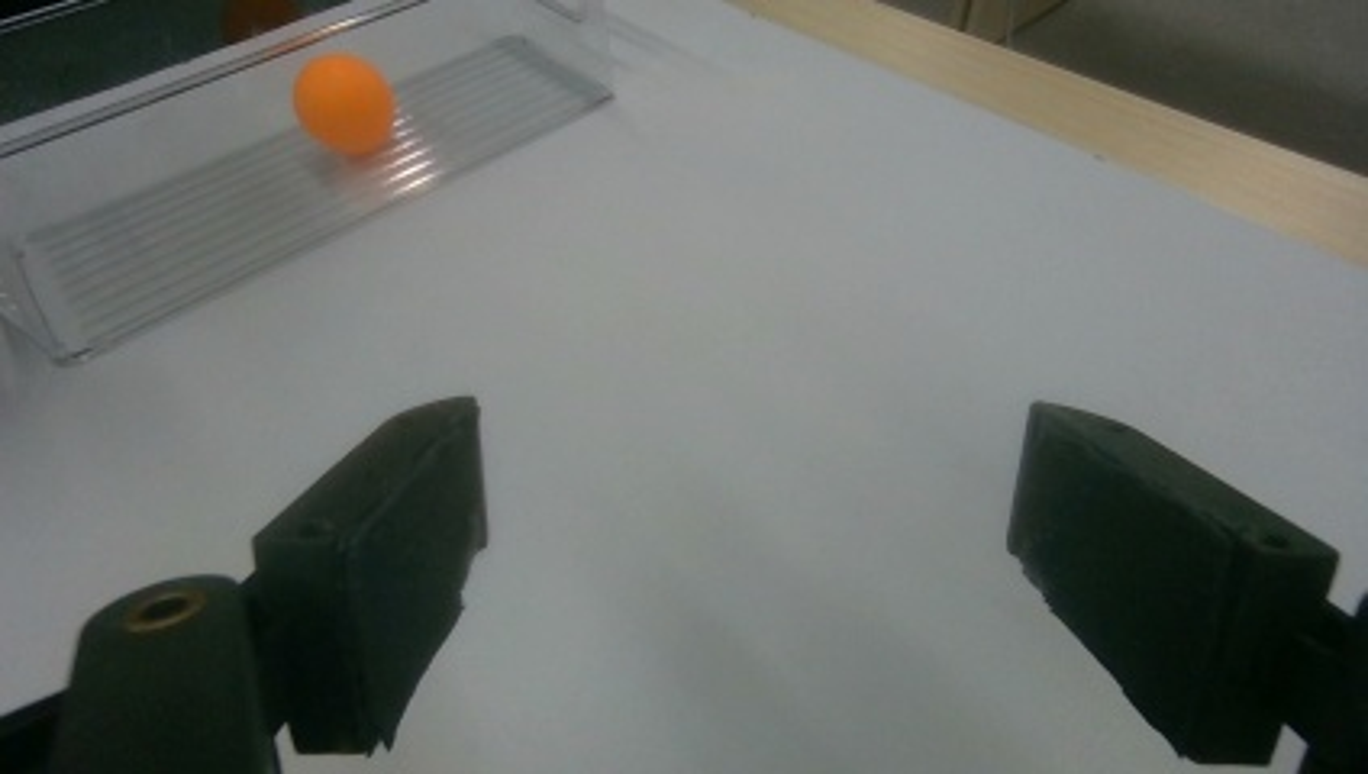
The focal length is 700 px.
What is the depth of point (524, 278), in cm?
26.4
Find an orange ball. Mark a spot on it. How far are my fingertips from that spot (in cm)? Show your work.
Where the fingertips would meet: pixel (738, 427), depth ≈ 11.2 cm
Orange ball: pixel (343, 95), depth ≈ 29.1 cm
Forward = object depth - fingertip depth = 29.1 - 11.2 = 17.9 cm
Right of the fingertips ≈ -15.0 cm
Down from the fingertips ≈ -12.8 cm
Straight-line distance = √(forward² + right² + down²) = √(17.9² + (-15.0)² + (-12.8)²) = 26.6 cm
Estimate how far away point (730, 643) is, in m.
0.18
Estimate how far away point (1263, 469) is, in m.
0.20
